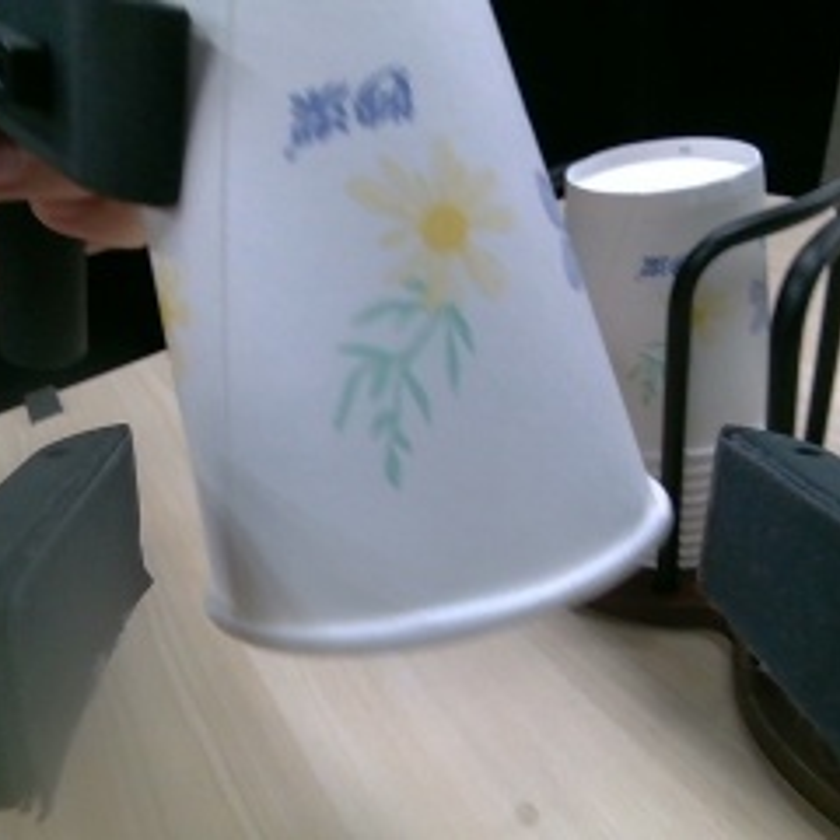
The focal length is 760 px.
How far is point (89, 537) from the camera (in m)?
0.096
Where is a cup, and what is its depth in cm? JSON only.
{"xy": [432, 498], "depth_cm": 7.6}
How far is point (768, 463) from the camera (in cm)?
10.3
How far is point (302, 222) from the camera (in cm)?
7.3
